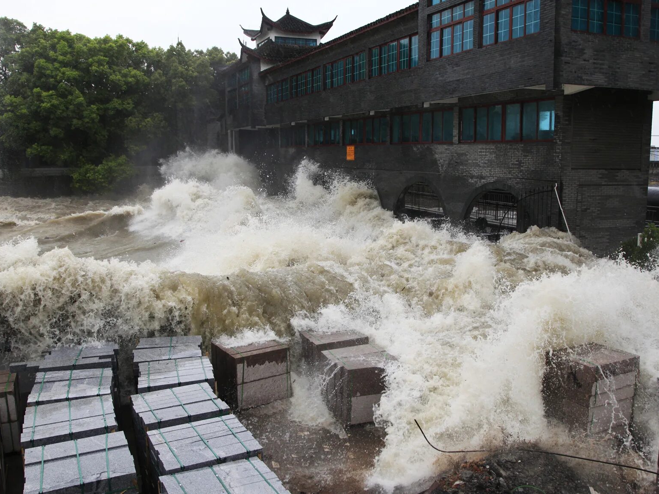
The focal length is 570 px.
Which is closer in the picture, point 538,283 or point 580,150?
point 538,283

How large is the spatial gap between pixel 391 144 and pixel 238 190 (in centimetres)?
769

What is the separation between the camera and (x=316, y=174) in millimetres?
25560

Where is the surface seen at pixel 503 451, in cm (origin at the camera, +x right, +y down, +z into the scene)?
(199, 233, 652)

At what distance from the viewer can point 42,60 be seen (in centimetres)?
2876

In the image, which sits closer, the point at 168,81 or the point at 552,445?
the point at 552,445

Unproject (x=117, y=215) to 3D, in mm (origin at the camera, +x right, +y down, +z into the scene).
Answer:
(-9226, -1374, 25159)

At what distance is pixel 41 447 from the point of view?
509 cm

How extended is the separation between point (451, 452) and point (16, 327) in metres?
6.27

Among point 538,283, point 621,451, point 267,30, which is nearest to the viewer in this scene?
point 621,451

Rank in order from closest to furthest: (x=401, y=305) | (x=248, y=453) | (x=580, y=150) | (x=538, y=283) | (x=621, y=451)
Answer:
(x=248, y=453), (x=621, y=451), (x=538, y=283), (x=401, y=305), (x=580, y=150)

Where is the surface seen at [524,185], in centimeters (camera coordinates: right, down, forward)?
(495, -155, 1448)

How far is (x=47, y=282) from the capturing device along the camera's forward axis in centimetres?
856

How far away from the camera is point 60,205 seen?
2936 centimetres

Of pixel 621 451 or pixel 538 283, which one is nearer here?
pixel 621 451

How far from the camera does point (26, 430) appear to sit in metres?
5.36

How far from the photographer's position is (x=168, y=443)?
5173mm

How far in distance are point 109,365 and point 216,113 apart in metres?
31.3

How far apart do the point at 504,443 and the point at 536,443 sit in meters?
0.38

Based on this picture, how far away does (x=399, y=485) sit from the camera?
6.09m

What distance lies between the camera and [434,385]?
24.7 ft

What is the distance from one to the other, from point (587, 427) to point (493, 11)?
424 inches

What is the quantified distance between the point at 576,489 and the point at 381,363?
258cm
